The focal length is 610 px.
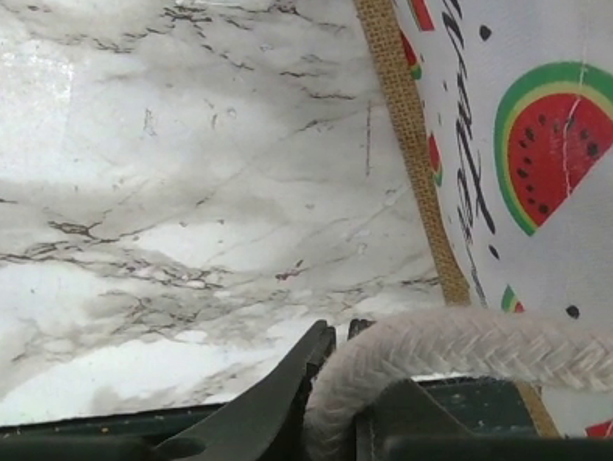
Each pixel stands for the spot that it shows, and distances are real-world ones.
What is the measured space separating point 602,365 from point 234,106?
0.181 m

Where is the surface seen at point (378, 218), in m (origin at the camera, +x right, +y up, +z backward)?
(0.032, 0.005, -0.266)

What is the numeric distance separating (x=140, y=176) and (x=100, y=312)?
0.216 ft

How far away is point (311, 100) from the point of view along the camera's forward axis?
23.3 cm

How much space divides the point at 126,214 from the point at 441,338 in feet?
0.613

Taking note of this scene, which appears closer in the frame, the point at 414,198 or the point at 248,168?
the point at 248,168

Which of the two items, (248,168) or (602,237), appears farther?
(248,168)

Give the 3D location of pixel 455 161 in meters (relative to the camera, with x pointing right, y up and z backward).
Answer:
(0.042, 0.020, -0.170)

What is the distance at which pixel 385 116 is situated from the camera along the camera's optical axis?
0.792 ft

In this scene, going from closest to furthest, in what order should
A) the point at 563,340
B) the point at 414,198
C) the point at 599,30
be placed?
the point at 563,340 < the point at 599,30 < the point at 414,198

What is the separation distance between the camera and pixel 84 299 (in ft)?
0.853

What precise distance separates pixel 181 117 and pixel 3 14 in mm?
61

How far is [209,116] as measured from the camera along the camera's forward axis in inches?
9.03

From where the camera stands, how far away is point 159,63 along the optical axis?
217 mm

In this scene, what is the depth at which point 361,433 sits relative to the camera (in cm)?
8.0

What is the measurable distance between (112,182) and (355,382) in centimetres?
17.3

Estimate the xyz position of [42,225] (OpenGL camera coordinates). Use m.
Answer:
(-0.098, 0.002, -0.240)

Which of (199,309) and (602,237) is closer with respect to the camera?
(602,237)

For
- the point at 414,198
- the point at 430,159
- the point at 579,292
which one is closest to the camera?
the point at 579,292

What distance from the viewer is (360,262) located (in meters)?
0.276

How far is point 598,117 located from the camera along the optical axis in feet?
0.328

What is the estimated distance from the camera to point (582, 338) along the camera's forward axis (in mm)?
72

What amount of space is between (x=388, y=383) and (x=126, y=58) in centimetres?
16.6
